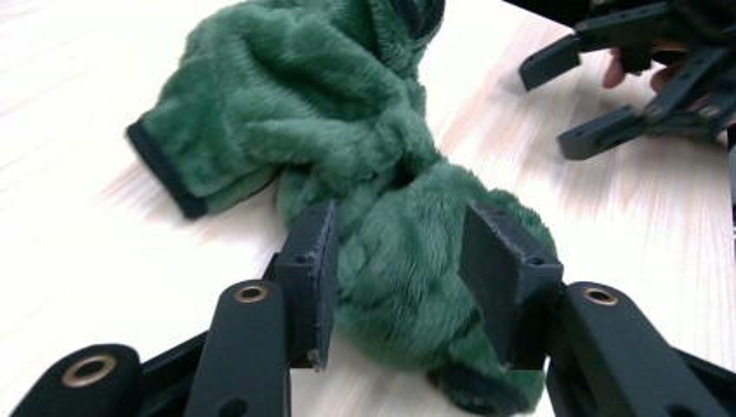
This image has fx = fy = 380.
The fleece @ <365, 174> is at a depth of 16.2 cm.
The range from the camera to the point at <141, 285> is 16.8 cm.
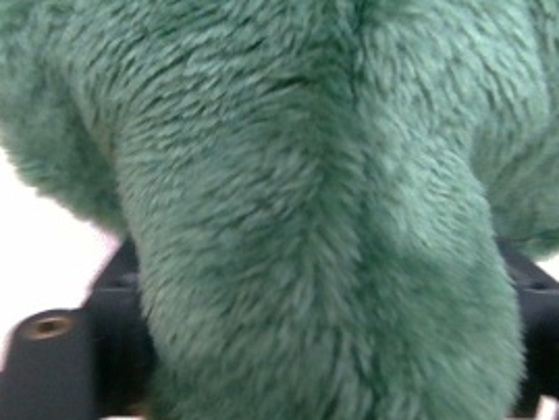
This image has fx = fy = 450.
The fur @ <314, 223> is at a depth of 6.6 cm.
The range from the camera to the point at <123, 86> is 7.2 cm.
